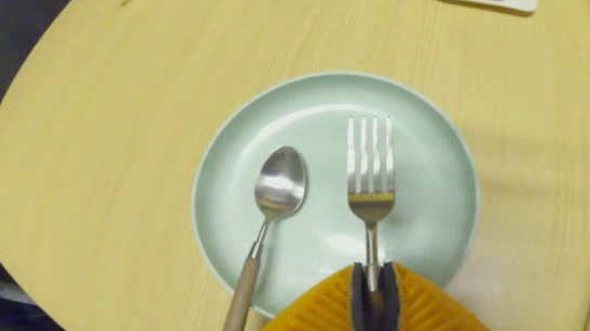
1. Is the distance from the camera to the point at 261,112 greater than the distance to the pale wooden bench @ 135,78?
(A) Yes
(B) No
B
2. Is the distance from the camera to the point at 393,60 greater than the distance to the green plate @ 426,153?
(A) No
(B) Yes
B
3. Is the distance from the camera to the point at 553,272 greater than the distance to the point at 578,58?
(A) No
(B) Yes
A
